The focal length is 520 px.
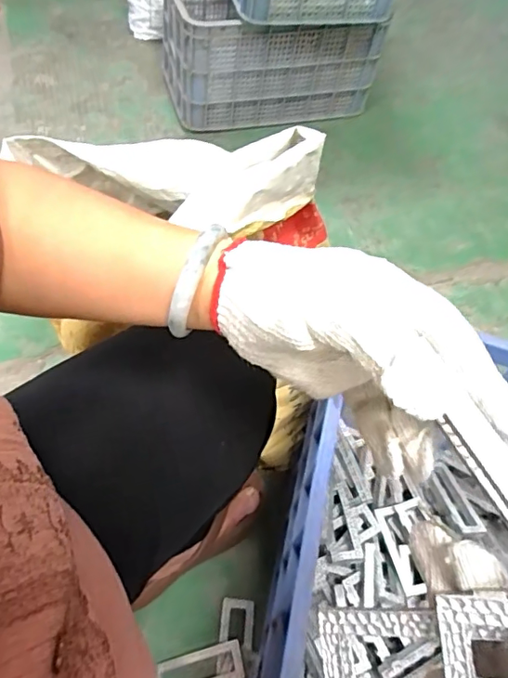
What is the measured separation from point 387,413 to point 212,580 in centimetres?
56.7

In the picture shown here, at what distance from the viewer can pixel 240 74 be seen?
3.973 feet

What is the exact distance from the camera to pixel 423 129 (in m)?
1.399

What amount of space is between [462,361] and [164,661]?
623 millimetres

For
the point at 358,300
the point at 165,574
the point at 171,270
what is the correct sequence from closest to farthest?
the point at 358,300 → the point at 171,270 → the point at 165,574

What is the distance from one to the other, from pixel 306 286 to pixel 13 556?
16.5cm

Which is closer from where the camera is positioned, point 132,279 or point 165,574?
point 132,279

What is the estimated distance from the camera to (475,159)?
4.456ft

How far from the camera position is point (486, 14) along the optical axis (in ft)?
6.140

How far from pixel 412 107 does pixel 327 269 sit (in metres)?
1.407

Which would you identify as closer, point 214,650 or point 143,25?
point 214,650

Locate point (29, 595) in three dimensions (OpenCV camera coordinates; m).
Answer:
(-0.079, 0.089, 0.184)

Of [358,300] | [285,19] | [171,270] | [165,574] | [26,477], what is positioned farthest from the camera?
[285,19]

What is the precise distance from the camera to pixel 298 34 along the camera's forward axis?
1159 millimetres

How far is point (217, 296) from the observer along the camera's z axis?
272 mm

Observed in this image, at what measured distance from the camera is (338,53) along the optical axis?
1.244 meters

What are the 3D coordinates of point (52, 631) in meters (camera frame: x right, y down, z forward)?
(-0.070, 0.100, 0.183)

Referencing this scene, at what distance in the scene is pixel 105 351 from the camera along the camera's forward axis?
41.6cm

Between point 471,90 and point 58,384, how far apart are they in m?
1.578

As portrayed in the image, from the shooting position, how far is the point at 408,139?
135.6 cm

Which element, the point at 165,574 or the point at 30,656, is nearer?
the point at 30,656

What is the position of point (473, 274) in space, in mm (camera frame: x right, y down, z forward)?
(454, -140, 1107)

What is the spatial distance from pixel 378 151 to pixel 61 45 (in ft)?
3.441
